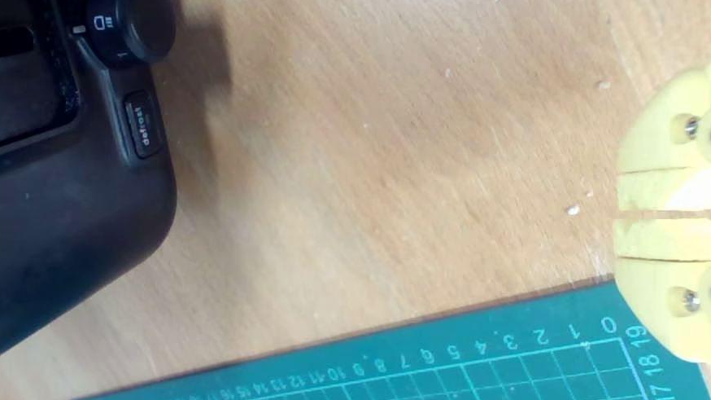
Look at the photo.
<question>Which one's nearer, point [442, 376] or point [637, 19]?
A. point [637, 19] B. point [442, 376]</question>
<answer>A</answer>
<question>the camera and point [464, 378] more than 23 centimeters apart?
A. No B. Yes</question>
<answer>B</answer>
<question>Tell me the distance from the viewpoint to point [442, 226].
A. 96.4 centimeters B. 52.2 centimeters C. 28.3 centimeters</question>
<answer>C</answer>
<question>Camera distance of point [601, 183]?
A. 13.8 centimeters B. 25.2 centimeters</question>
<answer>B</answer>
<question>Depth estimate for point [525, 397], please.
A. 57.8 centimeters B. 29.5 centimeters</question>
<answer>B</answer>
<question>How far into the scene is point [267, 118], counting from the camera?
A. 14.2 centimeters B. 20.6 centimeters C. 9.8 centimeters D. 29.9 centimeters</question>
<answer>D</answer>
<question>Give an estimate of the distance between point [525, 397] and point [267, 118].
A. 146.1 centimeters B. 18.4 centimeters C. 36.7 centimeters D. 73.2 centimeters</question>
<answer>B</answer>
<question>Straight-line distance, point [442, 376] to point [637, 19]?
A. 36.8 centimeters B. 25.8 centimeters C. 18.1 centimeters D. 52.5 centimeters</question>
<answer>C</answer>
